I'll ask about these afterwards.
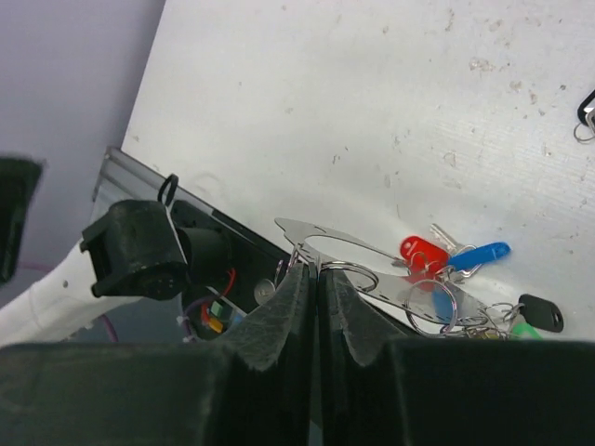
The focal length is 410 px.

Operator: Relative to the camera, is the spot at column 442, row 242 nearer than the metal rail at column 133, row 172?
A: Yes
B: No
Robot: A: Yes
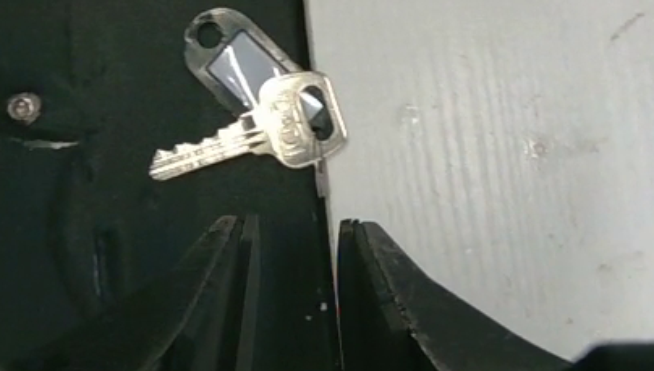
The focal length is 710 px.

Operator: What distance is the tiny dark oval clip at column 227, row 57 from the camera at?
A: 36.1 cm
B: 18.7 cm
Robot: B: 18.7 cm
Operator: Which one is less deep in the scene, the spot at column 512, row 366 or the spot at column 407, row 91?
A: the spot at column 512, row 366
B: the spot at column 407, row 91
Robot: A: the spot at column 512, row 366
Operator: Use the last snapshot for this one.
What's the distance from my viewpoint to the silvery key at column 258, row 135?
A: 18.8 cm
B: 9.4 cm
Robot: A: 18.8 cm
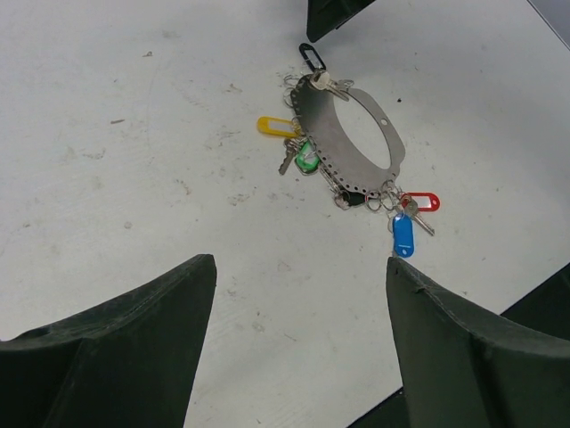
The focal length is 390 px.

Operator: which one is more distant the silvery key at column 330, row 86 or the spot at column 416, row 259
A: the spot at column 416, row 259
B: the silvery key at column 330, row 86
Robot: B: the silvery key at column 330, row 86
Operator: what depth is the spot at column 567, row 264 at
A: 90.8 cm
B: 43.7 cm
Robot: B: 43.7 cm
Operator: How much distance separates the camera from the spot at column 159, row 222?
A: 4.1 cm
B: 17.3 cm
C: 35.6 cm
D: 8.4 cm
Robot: C: 35.6 cm
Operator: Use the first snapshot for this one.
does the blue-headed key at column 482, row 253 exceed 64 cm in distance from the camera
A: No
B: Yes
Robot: A: No
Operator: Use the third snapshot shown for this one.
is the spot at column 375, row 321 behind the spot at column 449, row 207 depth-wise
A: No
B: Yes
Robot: A: No
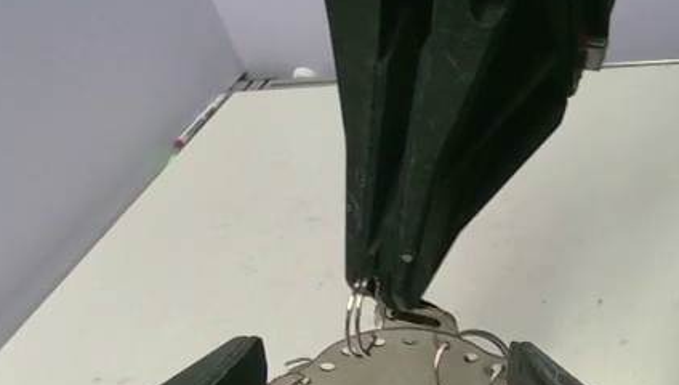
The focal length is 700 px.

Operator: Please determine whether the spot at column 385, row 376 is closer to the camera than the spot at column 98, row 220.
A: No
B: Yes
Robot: B: Yes
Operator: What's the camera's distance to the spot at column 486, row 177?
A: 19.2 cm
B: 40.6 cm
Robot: A: 19.2 cm
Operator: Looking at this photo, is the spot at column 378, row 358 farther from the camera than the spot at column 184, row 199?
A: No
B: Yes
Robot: A: No
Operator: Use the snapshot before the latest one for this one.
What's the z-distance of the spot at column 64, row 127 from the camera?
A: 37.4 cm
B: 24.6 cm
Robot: A: 37.4 cm
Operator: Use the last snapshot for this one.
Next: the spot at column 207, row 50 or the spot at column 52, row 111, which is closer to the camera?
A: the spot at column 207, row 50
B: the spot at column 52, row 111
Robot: B: the spot at column 52, row 111
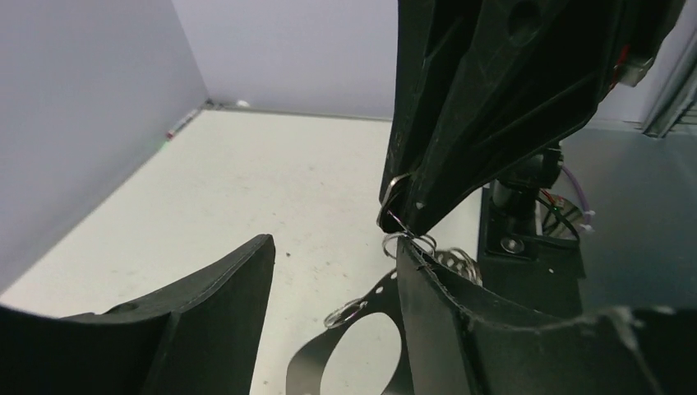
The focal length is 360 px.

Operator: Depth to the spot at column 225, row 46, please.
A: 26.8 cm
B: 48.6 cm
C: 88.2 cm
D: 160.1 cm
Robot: C: 88.2 cm
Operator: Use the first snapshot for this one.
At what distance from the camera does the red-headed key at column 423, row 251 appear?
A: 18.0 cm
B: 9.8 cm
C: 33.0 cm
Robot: C: 33.0 cm
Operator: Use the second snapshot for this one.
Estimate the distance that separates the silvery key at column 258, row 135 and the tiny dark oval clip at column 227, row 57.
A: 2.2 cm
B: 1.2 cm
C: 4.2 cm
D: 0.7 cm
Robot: A: 2.2 cm
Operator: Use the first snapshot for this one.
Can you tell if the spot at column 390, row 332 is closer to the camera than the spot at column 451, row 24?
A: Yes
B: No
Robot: A: Yes
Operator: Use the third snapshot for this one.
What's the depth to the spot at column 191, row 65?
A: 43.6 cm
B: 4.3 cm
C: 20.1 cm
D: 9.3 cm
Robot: A: 43.6 cm
